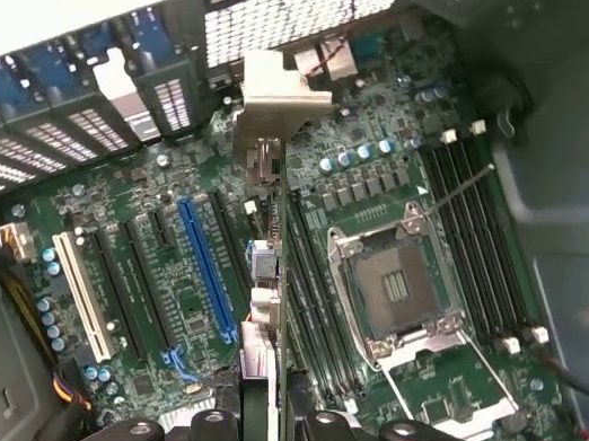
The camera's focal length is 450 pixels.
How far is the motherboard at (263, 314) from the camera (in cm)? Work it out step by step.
Actual size ~ 30.5 cm
Edge pixels: (84, 382), (509, 222)
Size in the image = sqrt((509 - 84)**2 + (382 - 222)**2) = 454 px
Distance from the camera = focal length * actual size / size in the image = 450 * 30.5 / 454 = 30.2 cm
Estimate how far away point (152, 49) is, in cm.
17.8
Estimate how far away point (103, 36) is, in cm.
17.3
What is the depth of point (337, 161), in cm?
29.0
